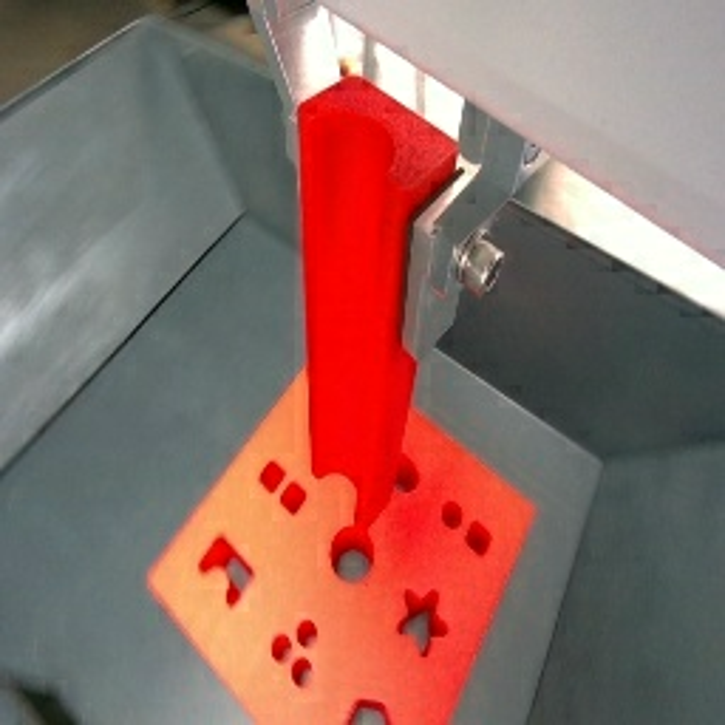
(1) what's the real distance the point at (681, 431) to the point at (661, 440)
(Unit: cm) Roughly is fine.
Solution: ~2 cm.
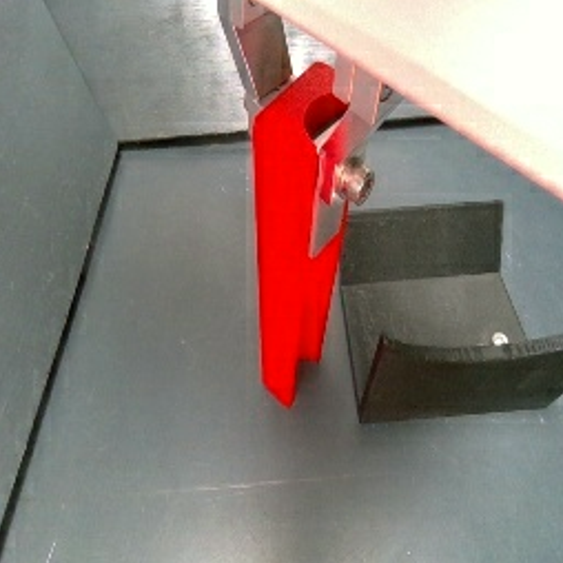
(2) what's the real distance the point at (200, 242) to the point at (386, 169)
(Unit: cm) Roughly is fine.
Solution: ~18 cm.
